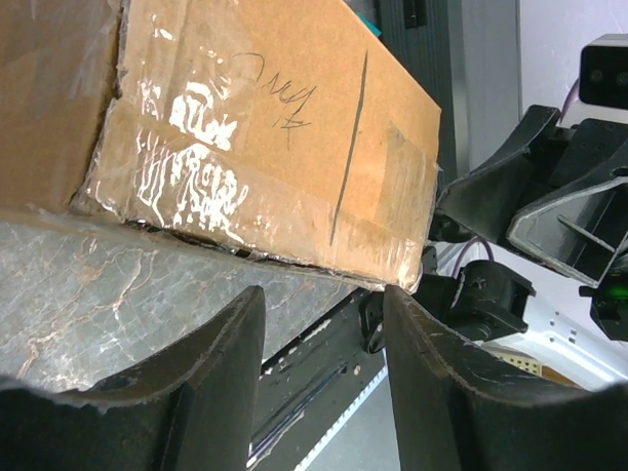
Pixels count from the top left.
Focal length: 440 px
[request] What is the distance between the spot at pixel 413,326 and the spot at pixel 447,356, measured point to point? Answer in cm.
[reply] 1.8 centimetres
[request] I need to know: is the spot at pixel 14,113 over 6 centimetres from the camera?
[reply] yes
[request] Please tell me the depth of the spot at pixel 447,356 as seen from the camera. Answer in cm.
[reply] 8.5 centimetres
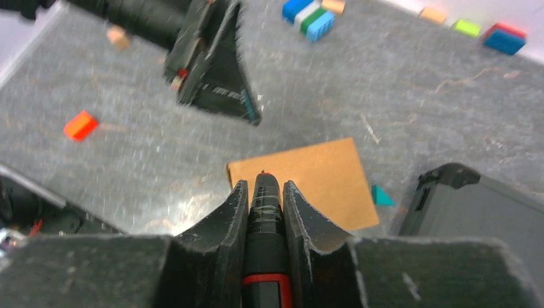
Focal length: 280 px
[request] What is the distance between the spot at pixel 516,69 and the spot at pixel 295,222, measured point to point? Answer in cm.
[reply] 75.6 centimetres
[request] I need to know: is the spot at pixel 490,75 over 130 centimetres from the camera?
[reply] no
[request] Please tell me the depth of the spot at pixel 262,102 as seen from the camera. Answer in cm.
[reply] 57.1 centimetres
